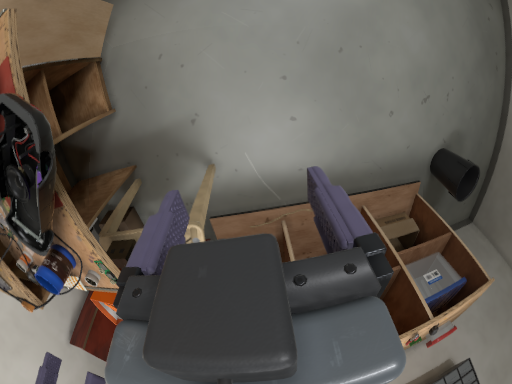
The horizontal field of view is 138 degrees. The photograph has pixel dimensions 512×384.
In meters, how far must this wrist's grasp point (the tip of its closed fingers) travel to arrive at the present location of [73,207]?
0.267

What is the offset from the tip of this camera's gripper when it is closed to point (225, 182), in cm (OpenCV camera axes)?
(-13.4, -4.6, 83.0)

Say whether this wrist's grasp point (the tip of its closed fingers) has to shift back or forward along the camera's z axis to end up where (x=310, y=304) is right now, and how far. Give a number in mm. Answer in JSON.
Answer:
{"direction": "back", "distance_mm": 101}

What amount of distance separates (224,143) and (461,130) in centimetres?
145.9

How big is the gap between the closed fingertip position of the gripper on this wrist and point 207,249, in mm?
106

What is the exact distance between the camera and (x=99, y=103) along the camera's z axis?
2.186ft

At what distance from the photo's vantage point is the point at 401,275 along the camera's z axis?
0.720 m

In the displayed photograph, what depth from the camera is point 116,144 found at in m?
0.837

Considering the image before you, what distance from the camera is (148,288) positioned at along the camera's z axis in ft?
0.225

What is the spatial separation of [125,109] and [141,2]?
47.3cm

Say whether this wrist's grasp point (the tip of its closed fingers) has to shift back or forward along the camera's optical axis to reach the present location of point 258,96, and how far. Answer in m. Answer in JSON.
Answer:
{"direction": "forward", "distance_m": 0.628}

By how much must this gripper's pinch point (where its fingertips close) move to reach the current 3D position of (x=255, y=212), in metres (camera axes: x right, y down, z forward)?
(0.006, 0.102, 0.911)

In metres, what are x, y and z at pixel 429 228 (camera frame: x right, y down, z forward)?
(1.037, 0.218, 0.967)

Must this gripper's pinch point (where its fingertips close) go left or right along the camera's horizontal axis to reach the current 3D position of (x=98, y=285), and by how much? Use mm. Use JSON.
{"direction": "left", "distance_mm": 305}

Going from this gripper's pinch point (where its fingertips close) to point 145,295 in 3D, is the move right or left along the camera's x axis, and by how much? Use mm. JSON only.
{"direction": "left", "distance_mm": 32}

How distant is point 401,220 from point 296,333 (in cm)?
138.7

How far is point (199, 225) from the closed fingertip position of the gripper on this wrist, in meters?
0.466

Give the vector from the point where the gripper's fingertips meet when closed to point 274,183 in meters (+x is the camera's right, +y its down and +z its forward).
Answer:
(0.096, -0.042, 0.849)

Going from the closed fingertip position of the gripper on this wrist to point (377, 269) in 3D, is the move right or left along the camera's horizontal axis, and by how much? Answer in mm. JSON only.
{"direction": "right", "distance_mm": 57}

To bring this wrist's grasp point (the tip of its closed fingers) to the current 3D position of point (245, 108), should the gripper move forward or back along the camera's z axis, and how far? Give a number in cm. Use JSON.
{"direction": "forward", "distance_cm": 65.1}
